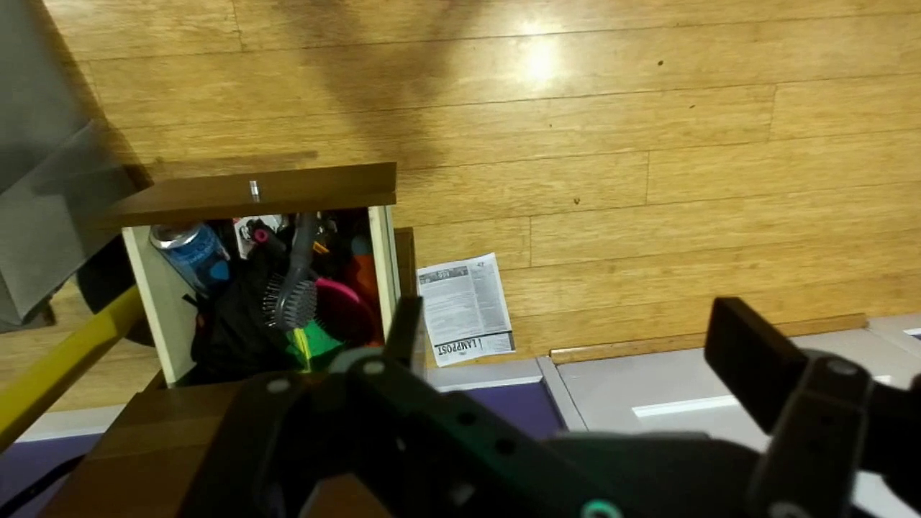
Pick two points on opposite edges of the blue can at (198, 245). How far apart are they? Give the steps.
Physical span ≈ 6.9 cm
Edges: (174, 268), (214, 231)
Apparent span = √((214 - 174)² + (268 - 231)²) = 54 px
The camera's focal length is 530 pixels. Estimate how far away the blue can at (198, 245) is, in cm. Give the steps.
Depth = focal length · physical span / apparent span = 530 · 6.9 / 54 = 67.7 cm
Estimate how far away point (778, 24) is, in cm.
120.9
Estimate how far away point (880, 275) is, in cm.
149.9
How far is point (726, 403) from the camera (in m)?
1.254
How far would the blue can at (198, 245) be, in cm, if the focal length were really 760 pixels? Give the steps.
Depth = focal length · physical span / apparent span = 760 · 6.9 / 54 = 97.1 cm
